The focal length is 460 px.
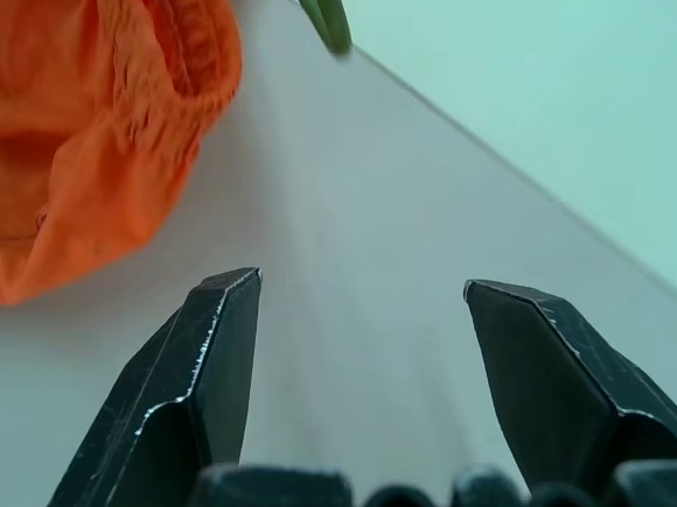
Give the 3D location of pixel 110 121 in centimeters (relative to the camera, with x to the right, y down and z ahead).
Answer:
(-7.4, -4.3, 14.8)

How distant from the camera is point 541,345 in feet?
0.234

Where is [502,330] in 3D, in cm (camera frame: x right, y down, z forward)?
(3.0, 1.4, 8.5)

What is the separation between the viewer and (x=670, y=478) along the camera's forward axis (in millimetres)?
52

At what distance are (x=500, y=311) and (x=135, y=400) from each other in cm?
6.4

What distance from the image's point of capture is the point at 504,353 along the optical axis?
8.4 centimetres

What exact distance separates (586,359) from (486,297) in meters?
0.031

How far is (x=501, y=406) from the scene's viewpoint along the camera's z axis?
3.35 inches

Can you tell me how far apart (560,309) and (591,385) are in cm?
1.5

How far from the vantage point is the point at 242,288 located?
0.080 m

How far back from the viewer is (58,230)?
135mm

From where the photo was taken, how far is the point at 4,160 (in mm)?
167

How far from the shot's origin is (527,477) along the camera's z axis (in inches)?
2.96

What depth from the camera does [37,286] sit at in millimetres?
133

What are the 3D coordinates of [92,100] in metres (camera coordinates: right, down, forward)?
(-0.098, -0.061, 0.181)
